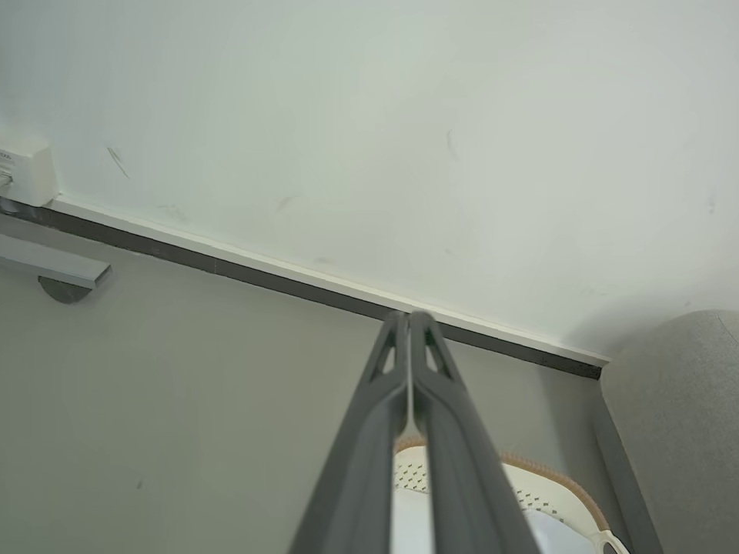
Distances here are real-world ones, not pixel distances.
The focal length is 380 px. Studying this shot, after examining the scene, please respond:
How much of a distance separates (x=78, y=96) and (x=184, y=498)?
568 mm

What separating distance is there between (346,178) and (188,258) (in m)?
0.338

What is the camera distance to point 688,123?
48.1 cm

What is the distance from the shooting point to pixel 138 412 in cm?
50.8

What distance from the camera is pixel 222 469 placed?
1.580ft

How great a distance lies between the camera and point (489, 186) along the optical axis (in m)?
0.573

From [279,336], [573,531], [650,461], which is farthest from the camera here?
[279,336]

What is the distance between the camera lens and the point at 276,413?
55.9cm

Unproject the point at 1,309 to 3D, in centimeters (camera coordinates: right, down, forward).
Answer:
(-53.3, 4.7, 55.6)

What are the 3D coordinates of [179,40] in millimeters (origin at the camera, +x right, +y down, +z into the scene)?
(-242, -303, 499)

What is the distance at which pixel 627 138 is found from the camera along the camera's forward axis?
504 mm

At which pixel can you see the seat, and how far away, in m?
(715,439), 0.419 m

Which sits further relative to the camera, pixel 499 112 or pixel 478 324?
pixel 478 324

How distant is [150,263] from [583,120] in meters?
0.742

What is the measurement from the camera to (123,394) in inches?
20.42

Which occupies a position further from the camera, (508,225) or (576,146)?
(508,225)

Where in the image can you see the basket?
(523,485)

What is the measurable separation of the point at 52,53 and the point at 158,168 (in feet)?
0.614

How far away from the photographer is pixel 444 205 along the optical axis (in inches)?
23.57
